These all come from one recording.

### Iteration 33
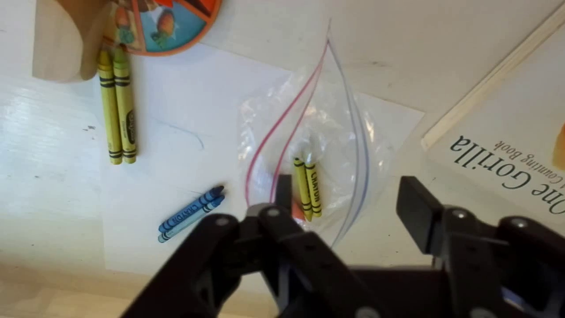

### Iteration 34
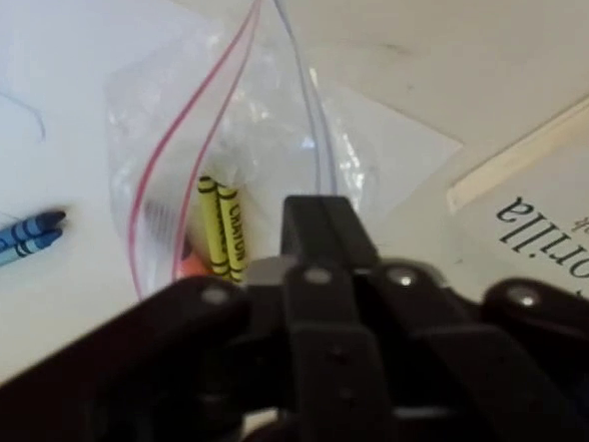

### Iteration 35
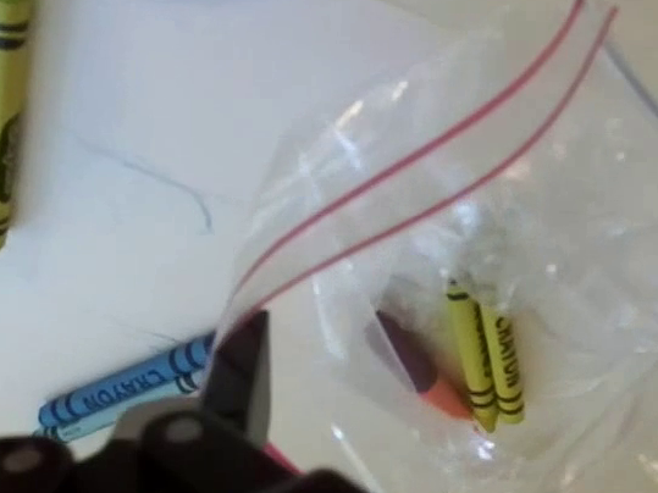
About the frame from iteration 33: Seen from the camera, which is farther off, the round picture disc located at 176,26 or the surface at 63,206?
the surface at 63,206

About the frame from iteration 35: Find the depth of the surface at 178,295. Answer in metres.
roughly 0.249 m

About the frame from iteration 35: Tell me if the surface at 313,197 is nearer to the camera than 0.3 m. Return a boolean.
true

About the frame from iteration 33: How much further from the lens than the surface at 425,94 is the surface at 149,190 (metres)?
roughly 0.062 m

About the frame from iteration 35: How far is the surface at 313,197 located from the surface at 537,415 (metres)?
roughly 0.111 m

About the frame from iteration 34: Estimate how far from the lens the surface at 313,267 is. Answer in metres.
roughly 0.132 m

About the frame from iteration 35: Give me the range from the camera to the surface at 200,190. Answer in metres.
roughly 0.219 m

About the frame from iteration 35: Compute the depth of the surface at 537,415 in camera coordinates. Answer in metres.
roughly 0.276 m

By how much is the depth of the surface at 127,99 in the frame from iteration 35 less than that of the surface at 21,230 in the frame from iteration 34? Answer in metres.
0.106 m

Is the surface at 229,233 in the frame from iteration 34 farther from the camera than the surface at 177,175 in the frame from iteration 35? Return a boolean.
true

